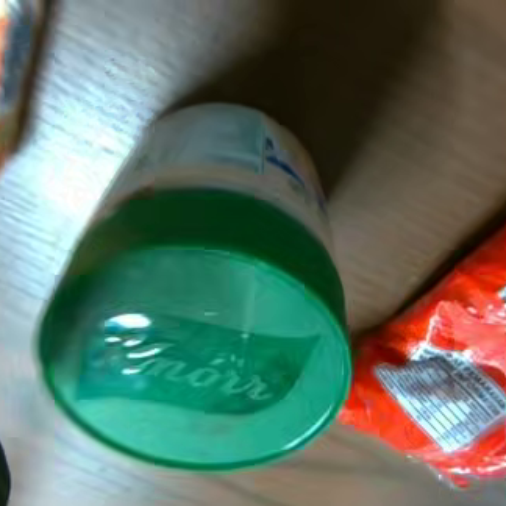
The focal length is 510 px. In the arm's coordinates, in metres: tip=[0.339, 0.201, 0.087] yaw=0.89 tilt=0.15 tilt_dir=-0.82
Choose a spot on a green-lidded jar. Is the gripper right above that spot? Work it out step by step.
Green-lidded jar: at (197, 359)
Spot straight below the gripper: (251, 395)
Offset right in the image ≈ -0.011 m
Offset up in the image ≈ 0.010 m
Image right, in the arm's axes = (cos(yaw), sin(yaw)) = (cos(0.89), sin(0.89)) = (0.629, 0.777)
Image up, in the arm's axes = (-sin(yaw), cos(yaw)) = (-0.777, 0.629)
Move = offset right * image right + offset up * image up = -0.011 * (0.629, 0.777) + 0.010 * (-0.777, 0.629) = (-0.015, -0.002) m
New position = tip + move = (0.339, 0.201) + (-0.015, -0.002) = (0.324, 0.199) m
Length of the move = sqrt((-0.015)^2 + (-0.002)^2) = 0.015 m
Lined up (within 0.02 m)? 0.015 < 0.02, so yes
